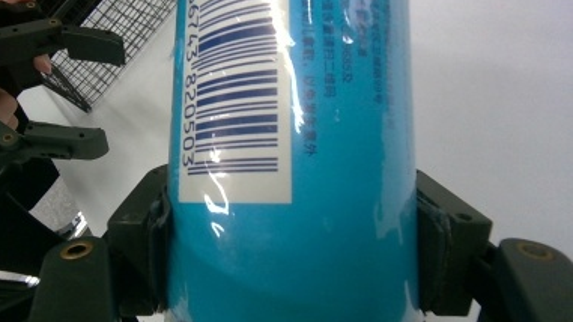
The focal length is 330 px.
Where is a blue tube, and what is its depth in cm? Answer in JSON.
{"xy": [292, 184], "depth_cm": 6.0}
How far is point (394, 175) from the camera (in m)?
0.07
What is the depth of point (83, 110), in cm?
34.7
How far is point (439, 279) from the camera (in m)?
0.07
